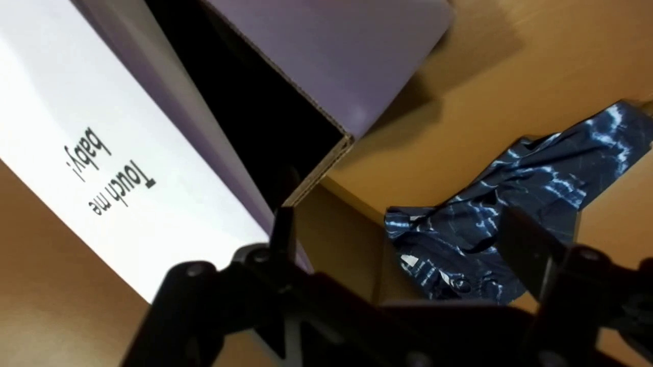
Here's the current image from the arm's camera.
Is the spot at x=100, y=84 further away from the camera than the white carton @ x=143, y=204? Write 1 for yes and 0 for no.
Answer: 0
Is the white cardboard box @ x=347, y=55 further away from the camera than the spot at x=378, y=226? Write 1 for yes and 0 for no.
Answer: 0
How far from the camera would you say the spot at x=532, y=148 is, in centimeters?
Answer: It's 49.9 cm away.
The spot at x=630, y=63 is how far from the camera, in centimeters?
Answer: Looks like 43.1 cm.
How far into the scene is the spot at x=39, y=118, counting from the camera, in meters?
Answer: It's 0.271 m away.
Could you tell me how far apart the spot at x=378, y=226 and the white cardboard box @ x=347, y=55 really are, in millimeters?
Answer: 485 mm or so.
